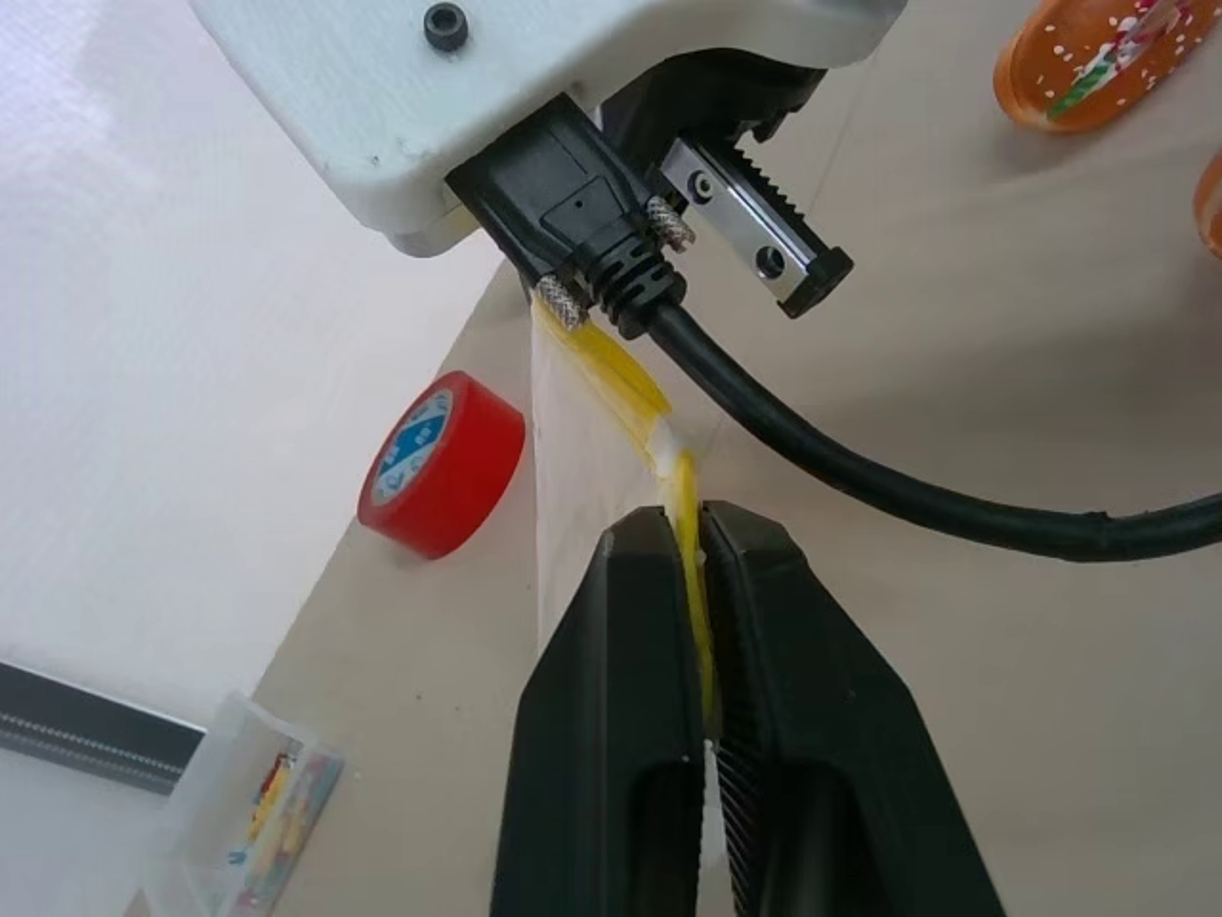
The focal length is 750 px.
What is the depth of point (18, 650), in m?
0.638
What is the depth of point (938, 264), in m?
0.269
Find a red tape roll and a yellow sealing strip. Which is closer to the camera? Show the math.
Red tape roll: pixel (440, 476), depth ≈ 43.4 cm
Yellow sealing strip: pixel (608, 367), depth ≈ 12.5 cm
Comparison: 12.5 < 43.4
Closer: yellow sealing strip
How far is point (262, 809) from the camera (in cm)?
42.7
